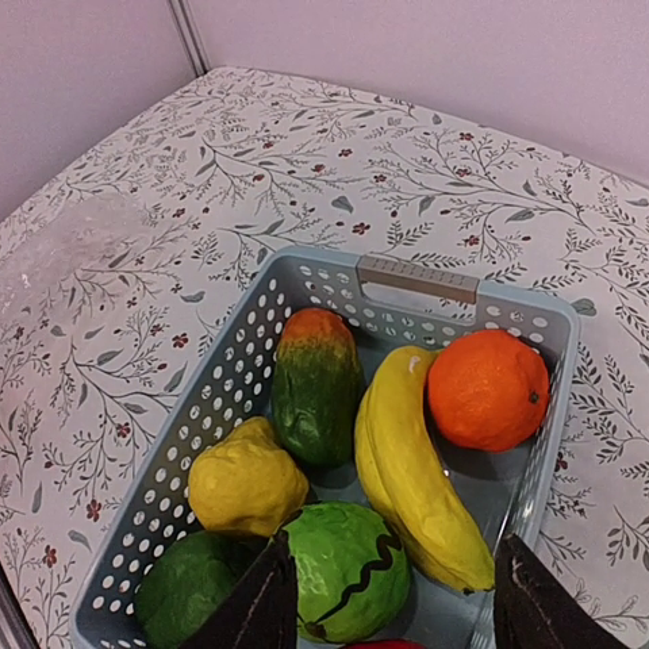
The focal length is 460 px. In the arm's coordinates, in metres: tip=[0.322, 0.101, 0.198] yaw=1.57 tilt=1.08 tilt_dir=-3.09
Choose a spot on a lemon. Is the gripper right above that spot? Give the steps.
Lemon: pixel (248, 486)
Where the gripper would land: (426, 594)
Gap right in the image ≈ -0.094 m
Gap up in the image ≈ 0.056 m
Image right, in the arm's axes = (cos(yaw), sin(yaw)) = (cos(1.57), sin(1.57)) = (0.001, 1.000)
Image up, in the arm's axes = (-sin(yaw), cos(yaw)) = (-1.000, 0.001)
Move = gap right × image right + gap up × image up = -0.094 × (0.001, 1.000) + 0.056 × (-1.000, 0.001) = (-0.056, -0.094) m
Goal = tip + move = (0.322, 0.101) + (-0.056, -0.094) = (0.266, 0.007) m
Distance to move = √((-0.056)² + (-0.094)²) = 0.109 m
Lined up (within 0.02 m)? 0.109 ≥ 0.02, so no
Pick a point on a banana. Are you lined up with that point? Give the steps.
Banana: pixel (407, 487)
Where the gripper would land: (426, 594)
Gap right in the image ≈ -0.005 m
Gap up in the image ≈ 0.052 m
Image right, in the arm's axes = (cos(yaw), sin(yaw)) = (cos(1.57), sin(1.57)) = (0.001, 1.000)
Image up, in the arm's axes = (-sin(yaw), cos(yaw)) = (-1.000, 0.001)
Move = gap right × image right + gap up × image up = -0.005 × (0.001, 1.000) + 0.052 × (-1.000, 0.001) = (-0.052, -0.005) m
Goal = tip + move = (0.322, 0.101) + (-0.052, -0.005) = (0.270, 0.096) m
Distance to move = √((-0.052)² + (-0.005)²) = 0.052 m
Lined up (within 0.02 m)? 0.052 ≥ 0.02, so no
